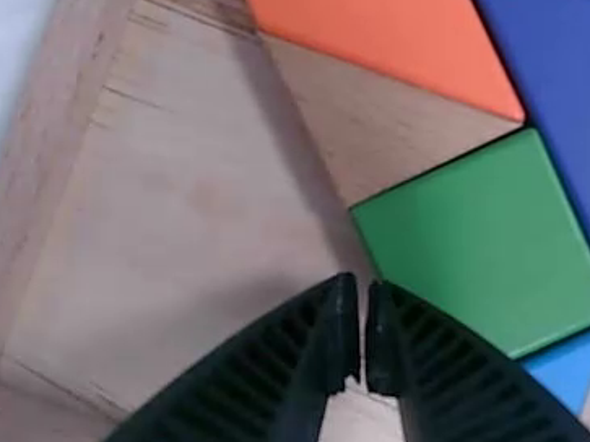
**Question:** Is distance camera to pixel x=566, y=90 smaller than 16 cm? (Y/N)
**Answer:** Y

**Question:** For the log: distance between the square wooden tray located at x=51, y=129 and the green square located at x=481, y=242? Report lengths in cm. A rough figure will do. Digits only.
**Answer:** 8

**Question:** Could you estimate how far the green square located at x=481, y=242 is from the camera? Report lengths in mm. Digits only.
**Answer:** 125

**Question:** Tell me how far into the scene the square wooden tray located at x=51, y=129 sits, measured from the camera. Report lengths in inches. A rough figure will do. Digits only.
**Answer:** 5

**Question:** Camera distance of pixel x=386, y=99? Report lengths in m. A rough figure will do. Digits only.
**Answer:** 0.13

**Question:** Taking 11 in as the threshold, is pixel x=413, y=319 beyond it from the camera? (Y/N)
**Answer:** N

